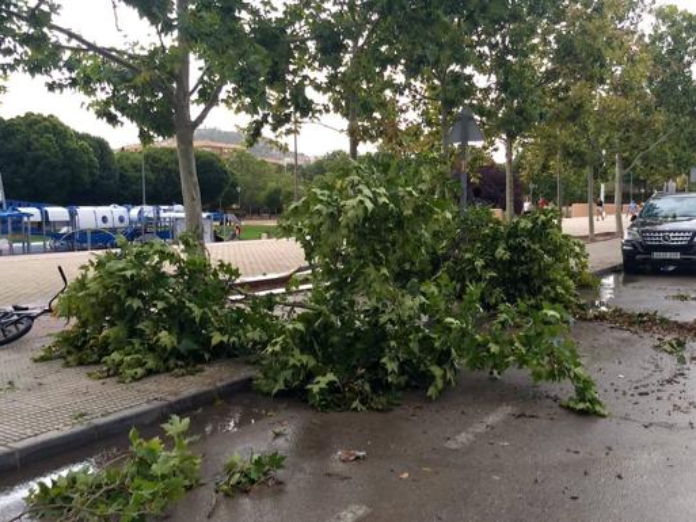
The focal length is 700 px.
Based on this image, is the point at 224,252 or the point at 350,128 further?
the point at 224,252

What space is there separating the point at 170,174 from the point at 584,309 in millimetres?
58534

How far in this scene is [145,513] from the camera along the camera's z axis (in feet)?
11.3

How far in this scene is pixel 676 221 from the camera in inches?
568

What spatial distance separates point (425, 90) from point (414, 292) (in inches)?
390

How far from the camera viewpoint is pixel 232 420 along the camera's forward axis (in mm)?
5258

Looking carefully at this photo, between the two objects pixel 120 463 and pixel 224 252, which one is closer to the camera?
pixel 120 463

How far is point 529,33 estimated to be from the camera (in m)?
13.9

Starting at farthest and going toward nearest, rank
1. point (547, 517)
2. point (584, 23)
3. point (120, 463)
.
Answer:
point (584, 23) → point (120, 463) → point (547, 517)

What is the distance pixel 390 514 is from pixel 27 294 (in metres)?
10.1

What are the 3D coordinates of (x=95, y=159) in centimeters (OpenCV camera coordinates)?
(-1961, -791, 5470)

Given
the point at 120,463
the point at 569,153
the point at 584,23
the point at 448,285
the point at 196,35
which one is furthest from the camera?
the point at 569,153

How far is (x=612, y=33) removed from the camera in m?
17.5

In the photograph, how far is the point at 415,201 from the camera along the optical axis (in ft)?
18.8

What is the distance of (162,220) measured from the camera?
111 ft

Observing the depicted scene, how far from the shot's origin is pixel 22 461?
431cm

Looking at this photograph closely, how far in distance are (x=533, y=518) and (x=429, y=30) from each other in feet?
25.3

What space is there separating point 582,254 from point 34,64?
26.1 ft

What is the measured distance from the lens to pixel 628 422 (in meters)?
5.05

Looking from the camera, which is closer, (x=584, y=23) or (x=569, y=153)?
(x=584, y=23)

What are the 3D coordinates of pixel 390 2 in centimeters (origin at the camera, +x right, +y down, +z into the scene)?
(55, -341, 924)

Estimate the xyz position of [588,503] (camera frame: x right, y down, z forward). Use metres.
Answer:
(1.26, 1.27, 3.67)

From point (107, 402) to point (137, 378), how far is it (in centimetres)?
64
